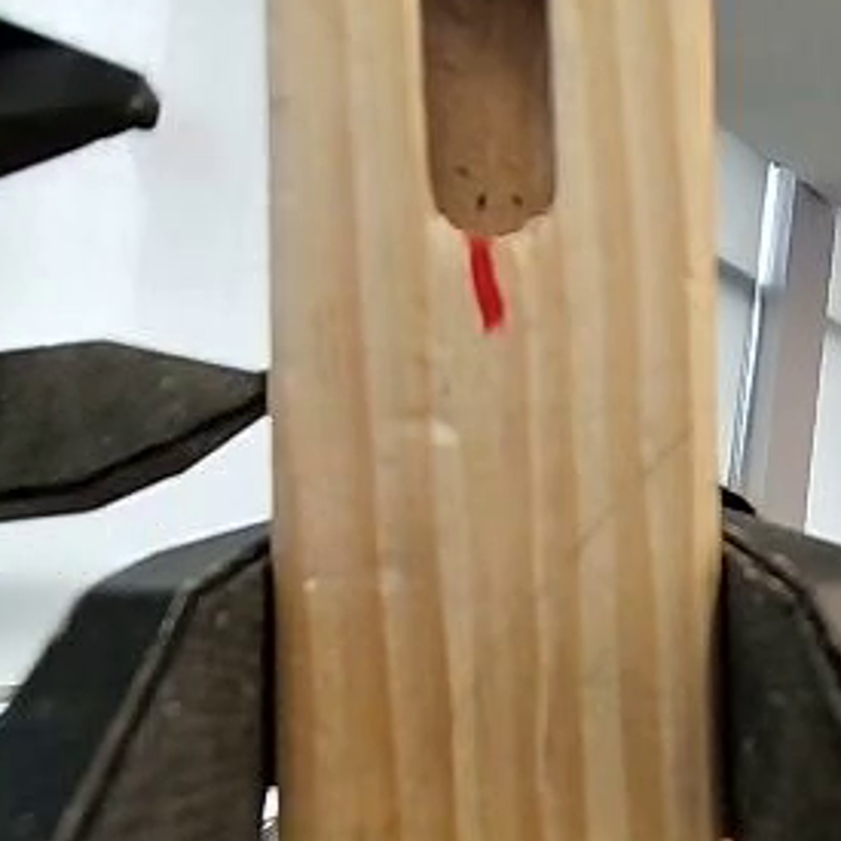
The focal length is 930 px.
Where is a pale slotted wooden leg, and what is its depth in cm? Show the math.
Pixel: (493, 454)
Edges: (276, 427), (711, 422)
Apparent size = √((711 − 276)² + (427 − 422)²) = 435 px
Physical size ≈ 3.8 cm
Distance from the camera = focal length × physical size / apparent size = 930 × 3.8 / 435 = 8.1 cm
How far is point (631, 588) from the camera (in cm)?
8.2
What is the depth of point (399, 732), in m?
0.081
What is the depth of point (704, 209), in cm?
8.3
